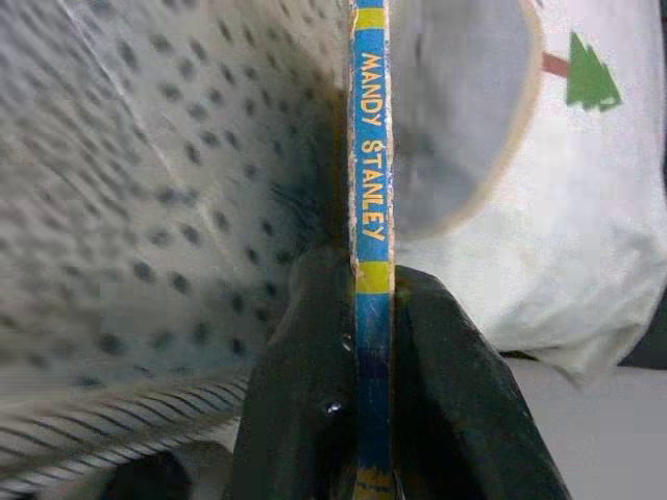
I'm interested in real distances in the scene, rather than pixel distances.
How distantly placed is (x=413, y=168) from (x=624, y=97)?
4.87 inches

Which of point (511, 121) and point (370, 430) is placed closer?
point (370, 430)

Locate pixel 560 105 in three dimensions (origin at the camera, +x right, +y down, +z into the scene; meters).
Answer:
(0.125, -0.079, 0.235)

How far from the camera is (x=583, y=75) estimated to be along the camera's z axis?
236 millimetres

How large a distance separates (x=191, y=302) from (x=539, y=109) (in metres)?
0.213

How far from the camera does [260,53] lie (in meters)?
0.165

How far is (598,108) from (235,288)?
0.730ft

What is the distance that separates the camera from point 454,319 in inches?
2.66

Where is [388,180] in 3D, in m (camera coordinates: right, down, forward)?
(0.010, -0.012, 0.079)

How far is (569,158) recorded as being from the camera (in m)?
0.232

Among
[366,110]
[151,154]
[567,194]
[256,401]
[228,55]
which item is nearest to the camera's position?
[256,401]

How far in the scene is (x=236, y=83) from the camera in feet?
0.498

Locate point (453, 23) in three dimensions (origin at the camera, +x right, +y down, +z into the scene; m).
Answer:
(0.075, -0.141, 0.267)

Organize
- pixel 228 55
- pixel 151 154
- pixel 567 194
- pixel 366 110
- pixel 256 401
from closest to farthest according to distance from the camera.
1. pixel 256 401
2. pixel 366 110
3. pixel 151 154
4. pixel 228 55
5. pixel 567 194

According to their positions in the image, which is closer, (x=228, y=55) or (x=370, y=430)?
(x=370, y=430)

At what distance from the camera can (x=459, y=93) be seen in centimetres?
25.9

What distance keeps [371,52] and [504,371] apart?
6.6 centimetres

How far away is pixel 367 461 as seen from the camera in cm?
6.9

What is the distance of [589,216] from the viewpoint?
23.5 centimetres

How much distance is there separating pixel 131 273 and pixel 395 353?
0.078m

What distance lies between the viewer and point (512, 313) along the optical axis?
0.246 meters
